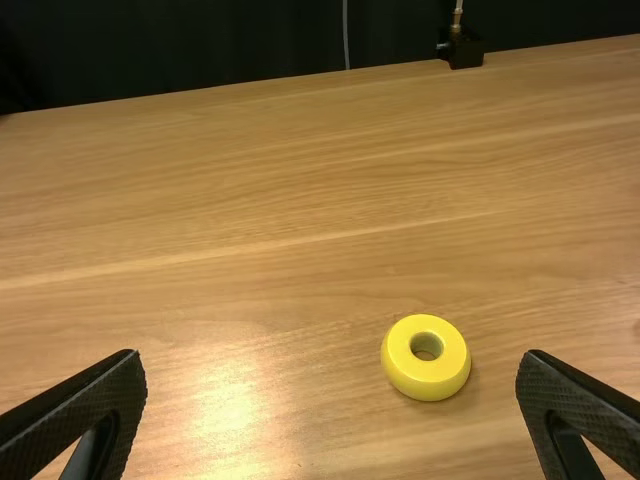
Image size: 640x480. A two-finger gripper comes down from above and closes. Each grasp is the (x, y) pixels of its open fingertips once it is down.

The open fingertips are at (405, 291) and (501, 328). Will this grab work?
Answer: No

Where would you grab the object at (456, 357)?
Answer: [[363, 349], [487, 382]]

